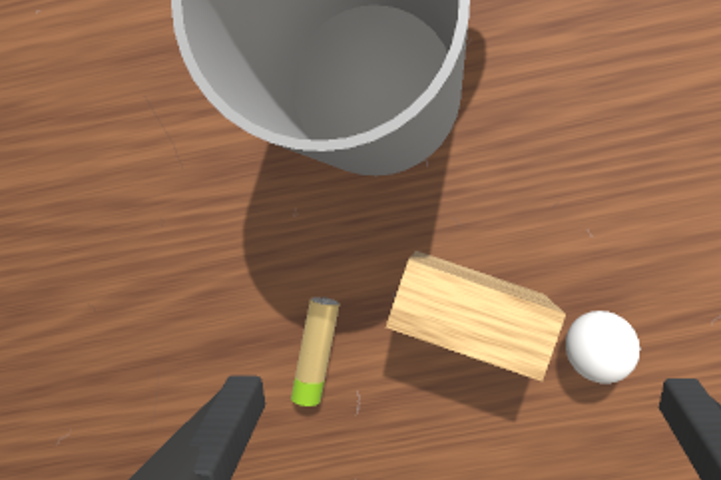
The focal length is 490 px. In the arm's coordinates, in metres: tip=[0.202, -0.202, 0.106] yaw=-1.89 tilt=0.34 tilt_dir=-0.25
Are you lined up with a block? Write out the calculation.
Block: at (477, 315)
Where the gripper would land: (456, 315)
Gap right in the picture: about 0.009 m
Gap up in the picture: about 0.000 m
Picture right, in the arm's axes = (cos(yaw), sin(yaw)) = (cos(-1.89), sin(-1.89)) = (-0.314, -0.949)
Picture up, in the arm's axes = (-sin(yaw), cos(yaw)) = (0.949, -0.314)
Move = gap right * picture right + gap up * picture up = 0.009 * (-0.314, -0.949) + 0.000 * (0.949, -0.314) = (-0.003, -0.009) m
New position = tip + move = (0.202, -0.202) + (-0.003, -0.009) = (0.199, -0.211) m
Distance to move = sqrt((-0.003)^2 + (-0.009)^2) = 0.009 m
Lined up (within 0.02 m)? 0.009 < 0.02, so yes
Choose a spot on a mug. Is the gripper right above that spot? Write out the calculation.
Mug: at (335, 4)
Where the gripper would land: (456, 315)
Gap right in the picture: about -0.056 m
Gap up in the picture: about 0.138 m
Picture right, in the arm's axes = (cos(yaw), sin(yaw)) = (cos(-1.89), sin(-1.89)) = (-0.314, -0.949)
Picture up, in the arm's axes = (-sin(yaw), cos(yaw)) = (0.949, -0.314)
Move = gap right * picture right + gap up * picture up = -0.056 * (-0.314, -0.949) + 0.138 * (0.949, -0.314) = (0.149, 0.010) m
New position = tip + move = (0.202, -0.202) + (0.149, 0.010) = (0.351, -0.192) m
Distance to move = sqrt(0.149^2 + 0.010^2) = 0.149 m
Lined up (within 0.02 m)? 0.149 >= 0.02, so no
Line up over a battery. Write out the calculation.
Battery: at (315, 351)
Where the gripper would land: (456, 315)
Gap right in the picture: about -0.066 m
Gap up in the picture: about -0.025 m
Picture right, in the arm's axes = (cos(yaw), sin(yaw)) = (cos(-1.89), sin(-1.89)) = (-0.314, -0.949)
Picture up, in the arm's axes = (-sin(yaw), cos(yaw)) = (0.949, -0.314)
Move = gap right * picture right + gap up * picture up = -0.066 * (-0.314, -0.949) + (-0.025) * (0.949, -0.314) = (-0.003, 0.070) m
New position = tip + move = (0.202, -0.202) + (-0.003, 0.070) = (0.199, -0.132) m
Distance to move = sqrt((-0.003)^2 + 0.070^2) = 0.070 m
Lined up before moving (within 0.02 m)? 0.070 >= 0.02, so no
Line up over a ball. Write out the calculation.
Ball: at (602, 347)
Where the gripper would land: (456, 315)
Gap right in the picture: about 0.064 m
Gap up in the picture: about -0.017 m
Picture right, in the arm's axes = (cos(yaw), sin(yaw)) = (cos(-1.89), sin(-1.89)) = (-0.314, -0.949)
Picture up, in the arm's axes = (-sin(yaw), cos(yaw)) = (0.949, -0.314)
Move = gap right * picture right + gap up * picture up = 0.064 * (-0.314, -0.949) + (-0.017) * (0.949, -0.314) = (-0.036, -0.055) m
New position = tip + move = (0.202, -0.202) + (-0.036, -0.055) = (0.166, -0.257) m
Distance to move = sqrt((-0.036)^2 + (-0.055)^2) = 0.066 m
Lined up before moving (within 0.02 m)? 0.066 >= 0.02, so no
